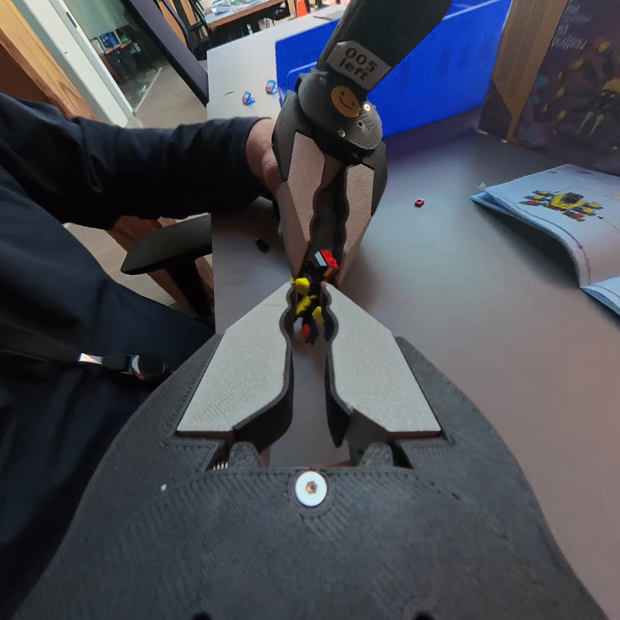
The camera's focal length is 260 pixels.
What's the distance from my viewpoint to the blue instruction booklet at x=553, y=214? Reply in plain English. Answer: I'd estimate 19.8 cm.
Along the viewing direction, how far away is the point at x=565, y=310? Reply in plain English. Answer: Close to 17.4 cm.
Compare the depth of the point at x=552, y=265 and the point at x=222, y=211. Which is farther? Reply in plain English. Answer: The point at x=222, y=211 is the more distant one.
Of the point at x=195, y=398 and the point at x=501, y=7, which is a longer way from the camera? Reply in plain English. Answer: I think the point at x=501, y=7.
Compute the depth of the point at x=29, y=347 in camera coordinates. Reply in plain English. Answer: 18.8 cm, roughly.
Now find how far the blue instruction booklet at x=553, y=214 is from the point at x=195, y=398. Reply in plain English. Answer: Looks like 26.9 cm.
